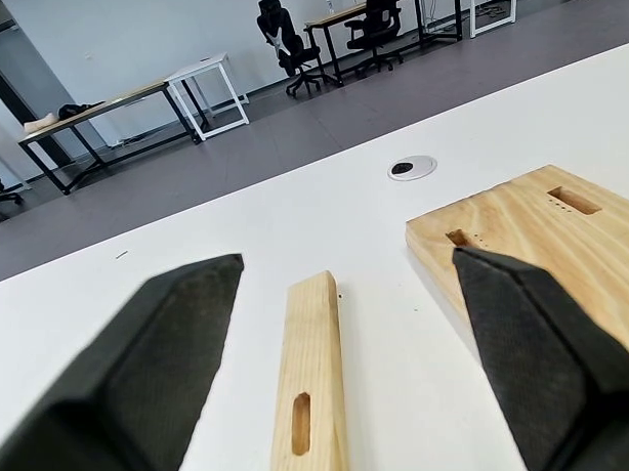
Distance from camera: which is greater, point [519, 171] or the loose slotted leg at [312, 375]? Point [519, 171]
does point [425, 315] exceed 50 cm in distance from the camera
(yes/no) No
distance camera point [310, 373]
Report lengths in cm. 18.7 cm
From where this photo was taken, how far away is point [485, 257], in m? 0.077 m
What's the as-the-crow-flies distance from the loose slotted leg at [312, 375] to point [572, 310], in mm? 155 mm
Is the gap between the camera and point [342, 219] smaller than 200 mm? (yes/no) No
